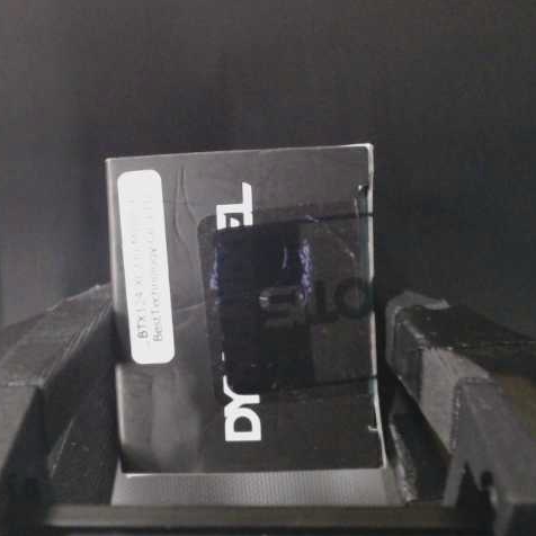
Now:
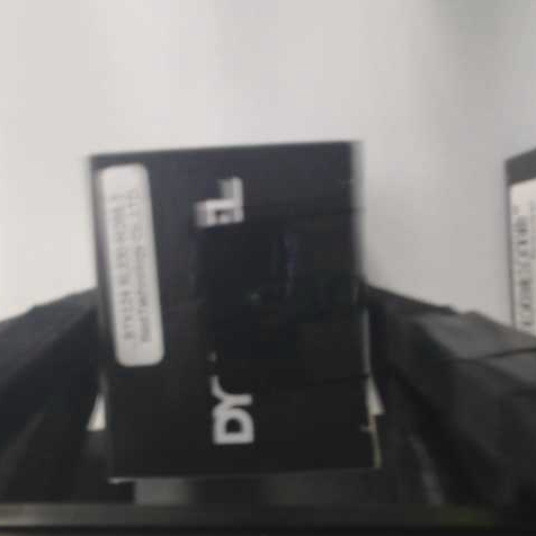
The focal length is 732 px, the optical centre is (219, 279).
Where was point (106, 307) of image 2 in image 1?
moved
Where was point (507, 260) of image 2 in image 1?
out of view
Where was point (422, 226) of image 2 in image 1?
out of view
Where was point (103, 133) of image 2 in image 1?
out of view
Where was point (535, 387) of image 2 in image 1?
on the gripper
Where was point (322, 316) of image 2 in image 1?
moved
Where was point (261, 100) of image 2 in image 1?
out of view
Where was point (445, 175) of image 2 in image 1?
out of view
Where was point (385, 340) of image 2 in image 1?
on the gripper
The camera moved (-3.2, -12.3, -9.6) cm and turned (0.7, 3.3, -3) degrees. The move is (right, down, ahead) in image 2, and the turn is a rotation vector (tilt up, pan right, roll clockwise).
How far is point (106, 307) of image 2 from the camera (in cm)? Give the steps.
In image 1: it moved, so can't triangulate
Depth by eye ≈ 13.1 cm
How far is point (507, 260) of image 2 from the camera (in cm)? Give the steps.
In image 1: out of view, so can't triangulate
Depth by eye ≈ 18.1 cm
